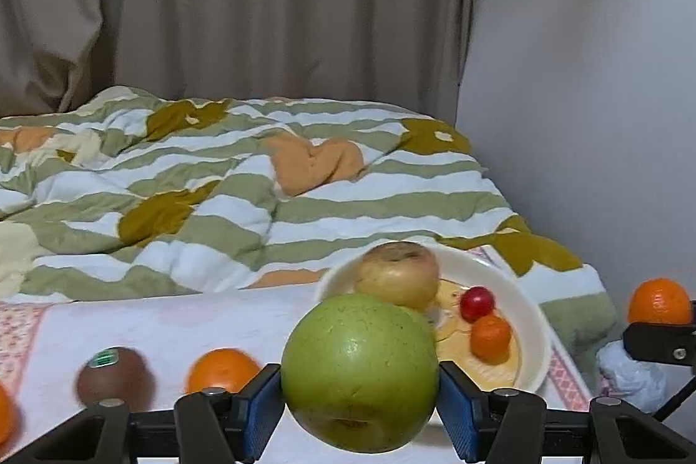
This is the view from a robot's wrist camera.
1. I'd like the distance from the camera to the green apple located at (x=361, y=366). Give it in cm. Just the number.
12.4
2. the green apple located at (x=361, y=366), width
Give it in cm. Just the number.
4.7
